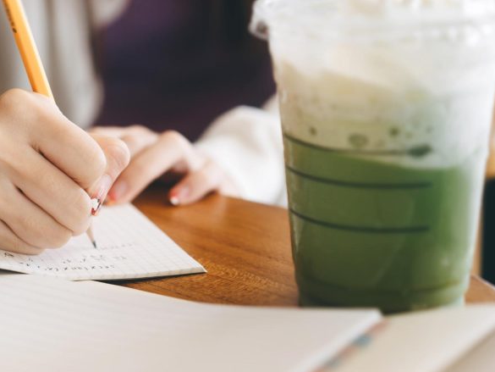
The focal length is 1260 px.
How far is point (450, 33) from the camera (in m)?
0.498
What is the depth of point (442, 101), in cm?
50.7
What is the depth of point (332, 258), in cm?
53.7
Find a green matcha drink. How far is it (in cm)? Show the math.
Pixel: (382, 229)
Opposite edges: (289, 213), (473, 244)
Apparent span = √((473 - 289)² + (244 - 213)²) = 187 px
Actual span ≈ 7.8 cm
Distance = focal length × actual span / apparent span = 1260 × 7.8 / 187 = 52.6 cm
